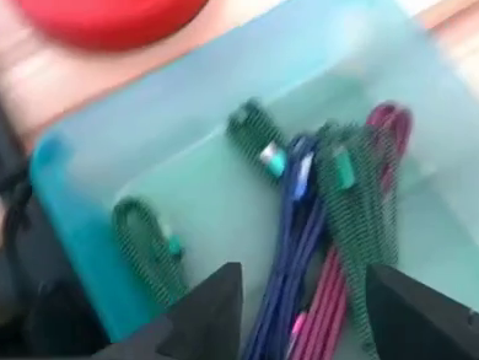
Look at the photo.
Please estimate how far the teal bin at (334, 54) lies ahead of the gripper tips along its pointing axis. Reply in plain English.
Measured along the approach axis, the fingertips are short of the teal bin at (334, 54) by 17.9cm.

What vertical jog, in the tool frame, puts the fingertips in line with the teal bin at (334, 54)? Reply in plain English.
The up/down offset of the teal bin at (334, 54) from the tool axis, in gripper coordinates, is 6.5cm up.

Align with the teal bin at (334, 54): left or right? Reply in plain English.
For alignment with the teal bin at (334, 54), the direction of travel is right.

